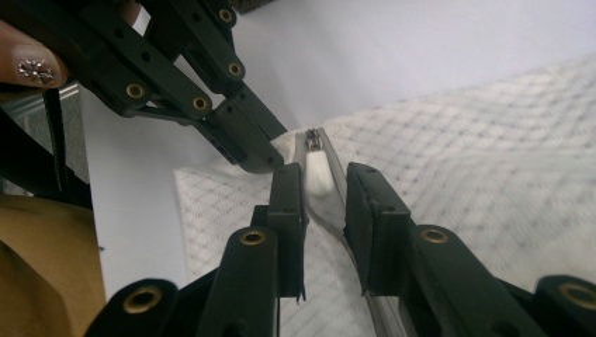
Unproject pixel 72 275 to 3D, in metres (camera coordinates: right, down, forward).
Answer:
(-0.142, 0.067, 0.191)

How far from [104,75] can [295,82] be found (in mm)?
109

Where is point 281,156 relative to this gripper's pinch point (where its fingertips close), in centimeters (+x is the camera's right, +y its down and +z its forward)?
(-1.6, -1.4, 2.6)

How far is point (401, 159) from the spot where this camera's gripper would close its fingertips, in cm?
6.4

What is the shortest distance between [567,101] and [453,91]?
5.3 cm

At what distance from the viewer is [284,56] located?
19.5 centimetres

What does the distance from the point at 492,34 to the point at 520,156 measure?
79 millimetres

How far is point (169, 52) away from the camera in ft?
0.448

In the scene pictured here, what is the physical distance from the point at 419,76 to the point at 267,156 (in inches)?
4.03

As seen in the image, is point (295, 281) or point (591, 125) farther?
point (591, 125)

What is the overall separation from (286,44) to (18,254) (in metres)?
0.212

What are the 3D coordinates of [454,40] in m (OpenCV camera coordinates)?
(0.093, -0.077, 0.179)

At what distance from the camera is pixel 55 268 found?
190 mm

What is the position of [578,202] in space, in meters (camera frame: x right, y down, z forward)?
(0.125, 0.015, 0.134)

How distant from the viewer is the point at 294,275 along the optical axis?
0.073 m

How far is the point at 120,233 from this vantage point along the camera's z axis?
6.59 inches

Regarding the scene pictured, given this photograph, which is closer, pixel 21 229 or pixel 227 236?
pixel 227 236

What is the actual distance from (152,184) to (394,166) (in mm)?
135

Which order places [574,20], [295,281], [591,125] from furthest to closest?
[574,20]
[591,125]
[295,281]

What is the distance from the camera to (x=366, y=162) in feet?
0.520

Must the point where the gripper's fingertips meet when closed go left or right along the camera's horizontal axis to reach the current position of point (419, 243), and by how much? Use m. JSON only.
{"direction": "right", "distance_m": 0.018}

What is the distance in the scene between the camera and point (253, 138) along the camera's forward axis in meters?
0.134

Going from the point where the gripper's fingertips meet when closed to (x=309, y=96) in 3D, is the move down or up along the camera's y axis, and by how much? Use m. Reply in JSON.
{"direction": "up", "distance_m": 0.052}

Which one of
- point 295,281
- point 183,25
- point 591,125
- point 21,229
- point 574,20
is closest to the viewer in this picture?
point 295,281

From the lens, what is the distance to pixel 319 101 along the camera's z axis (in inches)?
7.02

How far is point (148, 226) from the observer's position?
0.546ft
